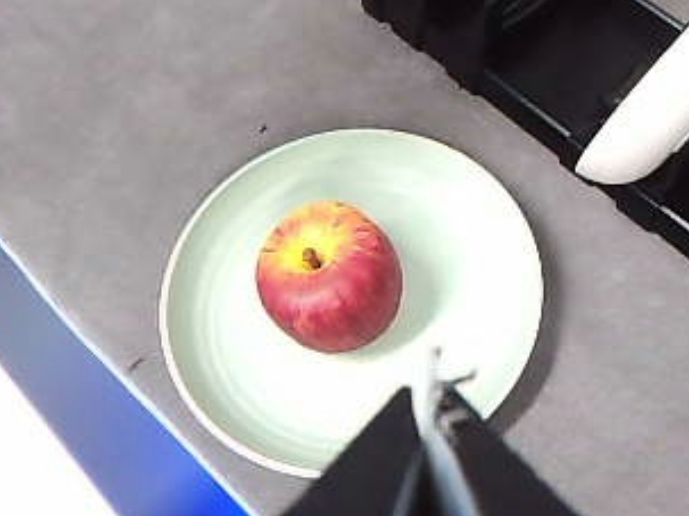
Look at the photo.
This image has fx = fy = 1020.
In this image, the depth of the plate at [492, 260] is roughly 547 mm.
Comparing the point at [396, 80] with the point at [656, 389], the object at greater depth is the point at [396, 80].
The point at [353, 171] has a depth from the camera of 585 mm.
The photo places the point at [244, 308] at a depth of 556 mm.
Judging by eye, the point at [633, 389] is 515 mm from the camera.
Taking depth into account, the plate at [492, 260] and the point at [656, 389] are 108 mm apart.
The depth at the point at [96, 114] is 641 mm.
